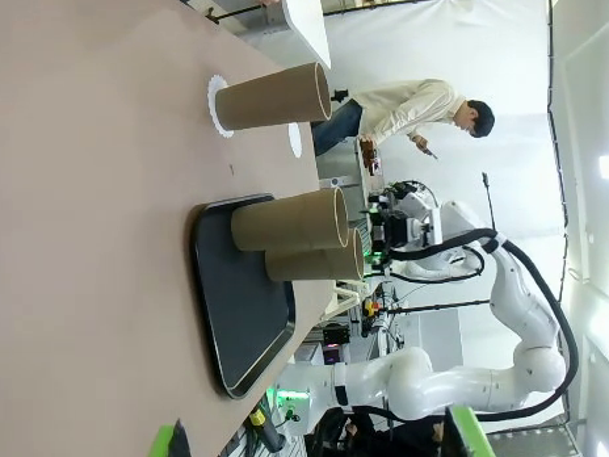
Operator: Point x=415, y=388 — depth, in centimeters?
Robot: 102.9 centimeters.
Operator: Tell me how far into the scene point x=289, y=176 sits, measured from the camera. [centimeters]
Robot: 101.0 centimeters.
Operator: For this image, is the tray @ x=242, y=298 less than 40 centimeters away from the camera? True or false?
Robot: False.
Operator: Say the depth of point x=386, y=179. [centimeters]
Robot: 335.2 centimeters.
